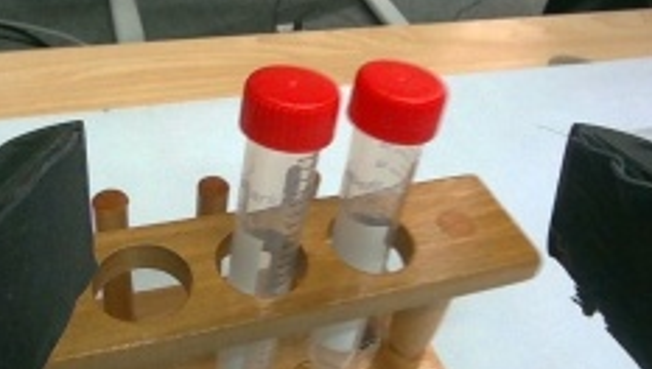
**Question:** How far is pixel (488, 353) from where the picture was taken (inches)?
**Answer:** 9.8 in or so.

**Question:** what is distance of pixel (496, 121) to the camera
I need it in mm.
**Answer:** It's roughly 368 mm from the lens.

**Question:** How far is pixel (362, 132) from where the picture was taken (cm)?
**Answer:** It's roughly 13.6 cm from the lens.

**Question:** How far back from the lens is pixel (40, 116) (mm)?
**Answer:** Looks like 300 mm.

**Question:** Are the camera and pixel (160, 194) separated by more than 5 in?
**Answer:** Yes

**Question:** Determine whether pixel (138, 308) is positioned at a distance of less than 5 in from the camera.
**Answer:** No

